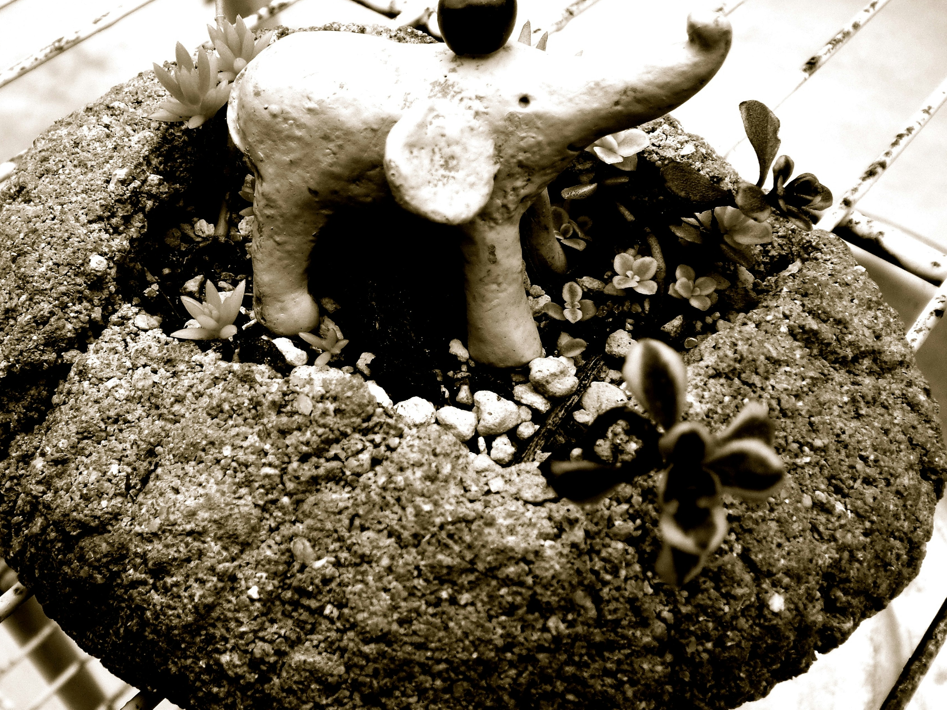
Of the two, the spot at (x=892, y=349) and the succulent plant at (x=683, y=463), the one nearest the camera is the succulent plant at (x=683, y=463).
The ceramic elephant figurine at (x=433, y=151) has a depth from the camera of two hundred thirty-six millimetres.
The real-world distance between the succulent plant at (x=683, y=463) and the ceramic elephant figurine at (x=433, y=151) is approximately sixty-five millimetres.
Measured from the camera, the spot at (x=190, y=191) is two hundred ninety-four millimetres away.
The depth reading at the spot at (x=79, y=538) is two hundred fifty-three millimetres.
